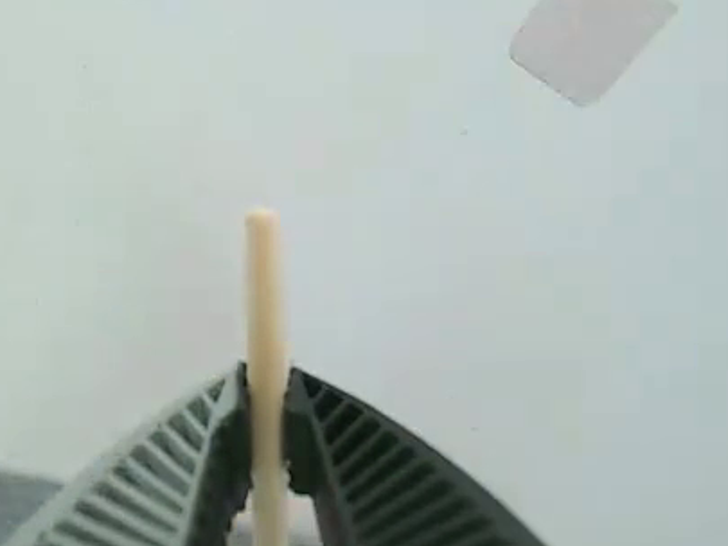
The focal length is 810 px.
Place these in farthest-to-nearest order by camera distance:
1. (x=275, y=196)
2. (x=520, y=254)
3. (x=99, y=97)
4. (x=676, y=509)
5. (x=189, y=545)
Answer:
(x=676, y=509), (x=520, y=254), (x=275, y=196), (x=99, y=97), (x=189, y=545)

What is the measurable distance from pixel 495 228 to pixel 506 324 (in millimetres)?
66

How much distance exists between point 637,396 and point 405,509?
1.494 feet

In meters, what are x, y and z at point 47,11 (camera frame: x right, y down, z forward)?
(-0.129, -0.107, 0.324)

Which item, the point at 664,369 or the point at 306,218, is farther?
the point at 664,369

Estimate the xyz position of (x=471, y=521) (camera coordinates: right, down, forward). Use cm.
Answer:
(1.2, 2.8, 9.4)

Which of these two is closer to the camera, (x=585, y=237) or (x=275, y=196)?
(x=275, y=196)

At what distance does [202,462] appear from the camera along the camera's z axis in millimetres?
104

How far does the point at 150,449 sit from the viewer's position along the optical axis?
0.344 feet

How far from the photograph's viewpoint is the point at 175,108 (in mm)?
356

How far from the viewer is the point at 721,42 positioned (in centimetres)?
38.9

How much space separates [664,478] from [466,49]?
1.162 ft

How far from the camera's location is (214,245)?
400 millimetres

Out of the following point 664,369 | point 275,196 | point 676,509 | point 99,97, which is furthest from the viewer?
point 676,509

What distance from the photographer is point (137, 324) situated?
417 mm

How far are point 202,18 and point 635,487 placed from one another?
1.411ft

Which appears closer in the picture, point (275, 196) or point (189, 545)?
point (189, 545)

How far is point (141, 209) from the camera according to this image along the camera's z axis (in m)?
0.38

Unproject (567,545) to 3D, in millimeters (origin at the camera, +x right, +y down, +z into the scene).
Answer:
(146, 196, 600)

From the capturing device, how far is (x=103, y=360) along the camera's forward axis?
42.7 centimetres

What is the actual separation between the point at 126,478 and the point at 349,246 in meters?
0.32

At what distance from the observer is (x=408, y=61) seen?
36.5cm

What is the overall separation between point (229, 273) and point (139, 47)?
0.404 feet
